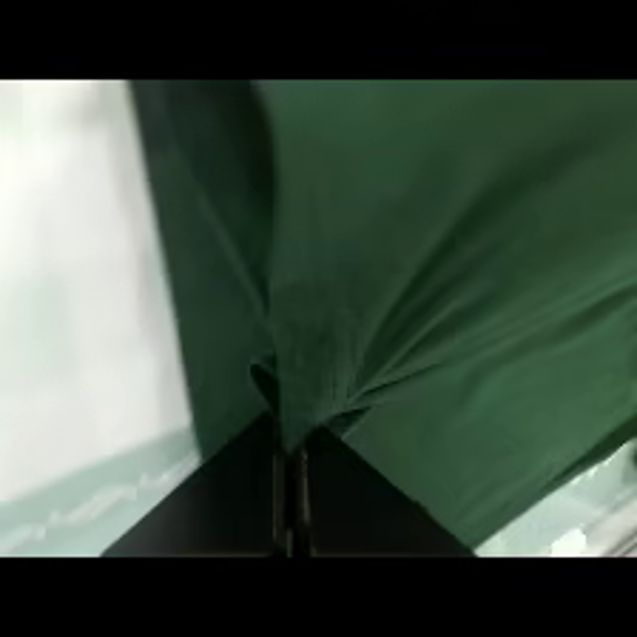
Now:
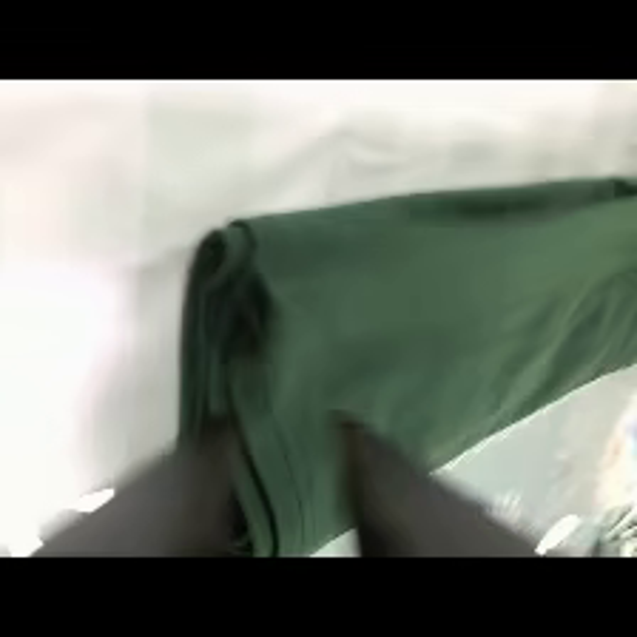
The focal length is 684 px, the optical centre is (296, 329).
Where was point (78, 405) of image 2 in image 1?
[153, 250]
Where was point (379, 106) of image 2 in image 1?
out of view
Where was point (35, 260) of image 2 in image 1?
[93, 124]
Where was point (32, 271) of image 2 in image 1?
[92, 134]
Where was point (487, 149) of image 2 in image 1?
out of view
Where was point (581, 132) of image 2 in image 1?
out of view
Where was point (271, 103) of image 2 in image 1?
out of view
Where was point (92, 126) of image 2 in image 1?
out of view
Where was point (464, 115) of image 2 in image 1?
out of view
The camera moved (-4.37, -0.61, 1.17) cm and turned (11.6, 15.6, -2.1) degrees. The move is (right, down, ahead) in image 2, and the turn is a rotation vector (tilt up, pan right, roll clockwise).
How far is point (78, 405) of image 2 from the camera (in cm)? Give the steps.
Match in image 1: (153, 250)
Lens distortion: small
Without the rotation = (153, 250) rotated by (-11.6, -15.6, 2.1) degrees = (-57, 380)
Parallax in x = -57 - 78 = -135 px
Pixels from centre = -57 - 296 = -353 px
Depth = (focal length · move right - pixels from centre · move ahead) / parallax = (684 · (-4.37) - (-353) · 1.17) / (-135) = (-2989.08 - (-413.01)) / (-135) = -2576.07 / (-135) = 19.1 cm
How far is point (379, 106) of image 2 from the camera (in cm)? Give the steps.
Match in image 1: out of view, so can't triangulate
Estimated depth ≈ 25.4 cm
